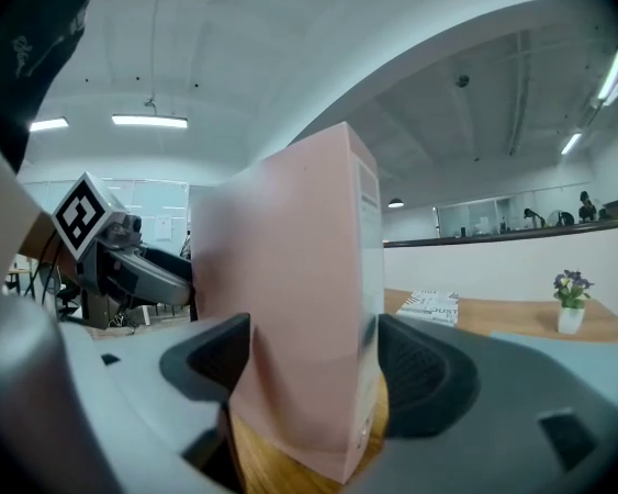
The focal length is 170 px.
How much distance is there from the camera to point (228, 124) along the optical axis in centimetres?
265.6

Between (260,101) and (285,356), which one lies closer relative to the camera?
(285,356)

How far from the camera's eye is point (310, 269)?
0.276 feet

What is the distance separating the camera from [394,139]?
3.398m

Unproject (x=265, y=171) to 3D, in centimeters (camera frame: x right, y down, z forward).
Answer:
(-2.8, -4.7, 9.7)

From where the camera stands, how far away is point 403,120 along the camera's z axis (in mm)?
2692

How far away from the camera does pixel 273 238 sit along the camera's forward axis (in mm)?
96

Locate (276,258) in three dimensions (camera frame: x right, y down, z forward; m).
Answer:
(-0.019, 0.007, 0.096)

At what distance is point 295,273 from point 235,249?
0.052 meters

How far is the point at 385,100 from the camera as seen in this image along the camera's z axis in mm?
2248

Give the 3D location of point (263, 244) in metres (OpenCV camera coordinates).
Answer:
(-0.028, -0.001, 0.100)

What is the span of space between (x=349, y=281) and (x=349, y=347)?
0.034m

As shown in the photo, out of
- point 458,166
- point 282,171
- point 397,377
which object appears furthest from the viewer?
point 458,166

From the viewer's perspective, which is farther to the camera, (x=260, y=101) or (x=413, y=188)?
(x=413, y=188)

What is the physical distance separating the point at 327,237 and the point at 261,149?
2899mm

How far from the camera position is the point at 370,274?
82 millimetres

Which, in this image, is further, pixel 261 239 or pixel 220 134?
pixel 220 134

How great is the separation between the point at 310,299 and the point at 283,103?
2.591 metres

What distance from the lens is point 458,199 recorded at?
13.072 ft

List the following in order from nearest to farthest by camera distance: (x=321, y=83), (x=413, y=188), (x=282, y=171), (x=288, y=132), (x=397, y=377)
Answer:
(x=397, y=377)
(x=282, y=171)
(x=321, y=83)
(x=288, y=132)
(x=413, y=188)

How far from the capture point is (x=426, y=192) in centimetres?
476.9

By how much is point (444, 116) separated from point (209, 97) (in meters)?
4.677

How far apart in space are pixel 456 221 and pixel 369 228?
6427 mm
